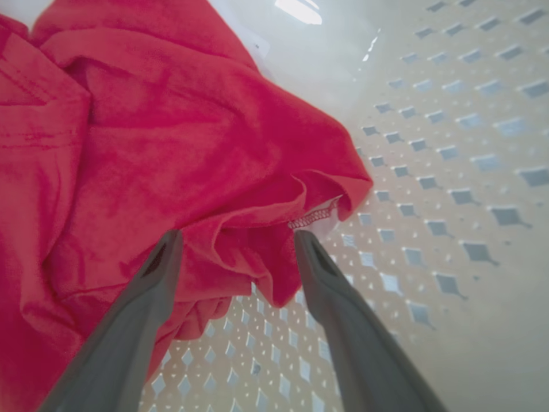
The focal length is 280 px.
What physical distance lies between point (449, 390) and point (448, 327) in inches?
0.62

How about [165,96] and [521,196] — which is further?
[165,96]

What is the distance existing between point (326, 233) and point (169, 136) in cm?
8.1

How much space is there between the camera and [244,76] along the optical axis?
10.3cm

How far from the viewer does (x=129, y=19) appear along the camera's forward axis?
0.093m

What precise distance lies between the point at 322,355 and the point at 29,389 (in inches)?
4.27

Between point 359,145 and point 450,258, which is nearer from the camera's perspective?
point 450,258

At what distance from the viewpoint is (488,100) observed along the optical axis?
0.090 m

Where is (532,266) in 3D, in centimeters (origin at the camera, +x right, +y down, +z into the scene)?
(6.2, 1.5, 7.2)

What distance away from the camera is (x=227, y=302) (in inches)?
5.68

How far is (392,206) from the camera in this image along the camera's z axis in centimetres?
11.2

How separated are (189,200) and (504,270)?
101 millimetres

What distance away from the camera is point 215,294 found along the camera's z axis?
0.118 meters

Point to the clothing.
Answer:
(135, 142)

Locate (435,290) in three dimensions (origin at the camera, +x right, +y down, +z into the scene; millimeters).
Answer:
(48, 25, 88)

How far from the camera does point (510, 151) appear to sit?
3.21 inches

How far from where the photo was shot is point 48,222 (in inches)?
3.92

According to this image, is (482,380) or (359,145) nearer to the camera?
(482,380)
